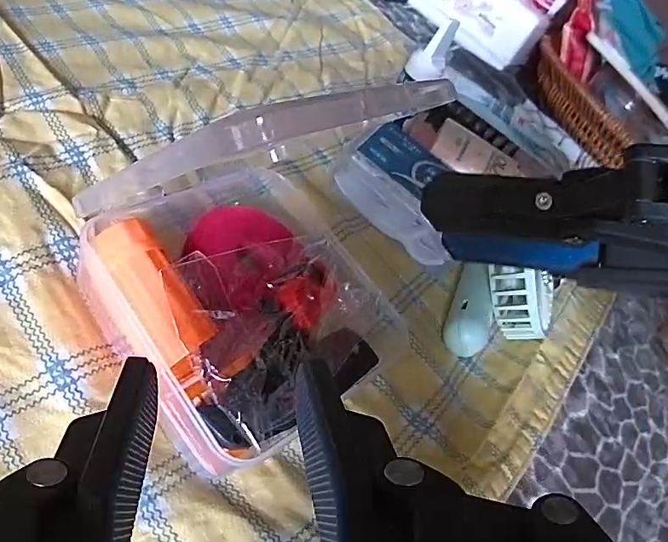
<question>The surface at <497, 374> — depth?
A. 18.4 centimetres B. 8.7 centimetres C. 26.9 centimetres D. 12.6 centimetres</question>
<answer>C. 26.9 centimetres</answer>
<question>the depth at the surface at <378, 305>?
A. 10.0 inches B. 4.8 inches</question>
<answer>A. 10.0 inches</answer>
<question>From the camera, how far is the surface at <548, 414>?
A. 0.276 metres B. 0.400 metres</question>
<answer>A. 0.276 metres</answer>
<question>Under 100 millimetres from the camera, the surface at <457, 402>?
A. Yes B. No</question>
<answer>B. No</answer>
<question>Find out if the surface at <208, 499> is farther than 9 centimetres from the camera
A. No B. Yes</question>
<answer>B. Yes</answer>
